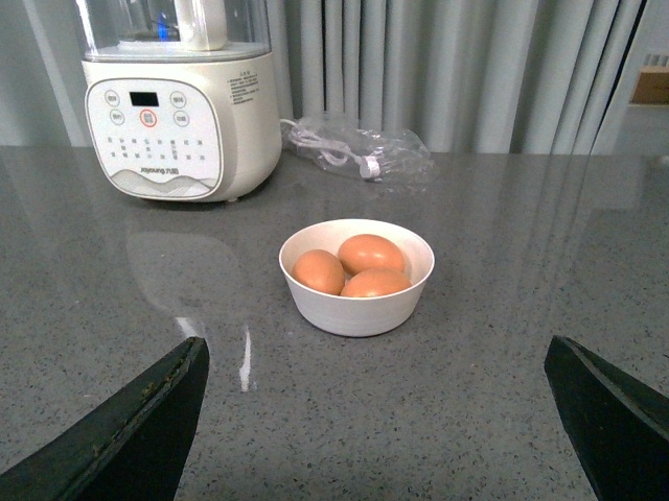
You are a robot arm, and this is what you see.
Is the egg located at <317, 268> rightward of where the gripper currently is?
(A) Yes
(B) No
B

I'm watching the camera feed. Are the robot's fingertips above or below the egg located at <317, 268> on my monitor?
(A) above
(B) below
B

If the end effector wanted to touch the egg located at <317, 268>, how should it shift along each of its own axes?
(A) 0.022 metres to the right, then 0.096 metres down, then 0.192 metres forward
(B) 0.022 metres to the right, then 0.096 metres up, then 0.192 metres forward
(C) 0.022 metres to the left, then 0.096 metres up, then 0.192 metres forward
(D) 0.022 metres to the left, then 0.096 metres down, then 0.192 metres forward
D

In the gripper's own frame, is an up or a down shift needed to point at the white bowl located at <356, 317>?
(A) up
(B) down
B

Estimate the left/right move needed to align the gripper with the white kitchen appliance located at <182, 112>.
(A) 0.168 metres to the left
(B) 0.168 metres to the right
A

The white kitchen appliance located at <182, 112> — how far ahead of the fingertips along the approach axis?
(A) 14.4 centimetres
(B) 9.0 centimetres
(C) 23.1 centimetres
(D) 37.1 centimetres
D

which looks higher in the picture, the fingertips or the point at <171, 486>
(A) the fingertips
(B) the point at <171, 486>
A

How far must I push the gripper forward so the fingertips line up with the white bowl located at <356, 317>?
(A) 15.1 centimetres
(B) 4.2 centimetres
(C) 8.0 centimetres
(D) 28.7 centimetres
A

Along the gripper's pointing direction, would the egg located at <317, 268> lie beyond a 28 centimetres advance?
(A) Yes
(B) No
B

